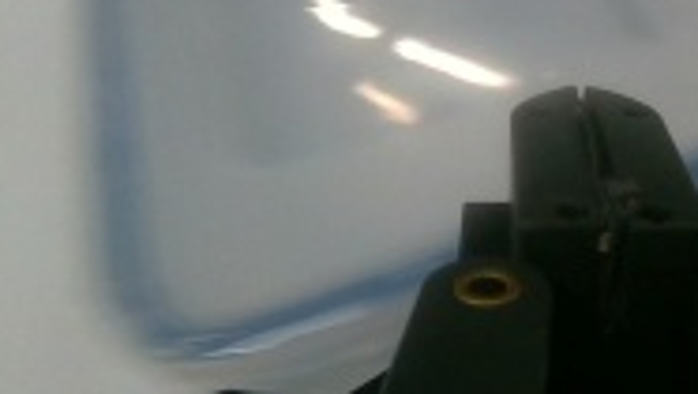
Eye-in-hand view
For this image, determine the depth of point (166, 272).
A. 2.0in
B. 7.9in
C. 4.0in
B
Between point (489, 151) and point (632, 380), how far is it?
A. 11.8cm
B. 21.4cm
A
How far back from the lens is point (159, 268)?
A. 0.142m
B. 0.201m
B
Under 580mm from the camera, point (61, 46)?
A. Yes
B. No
A
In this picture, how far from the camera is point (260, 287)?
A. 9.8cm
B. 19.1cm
B
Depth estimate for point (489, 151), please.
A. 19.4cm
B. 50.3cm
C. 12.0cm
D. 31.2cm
A
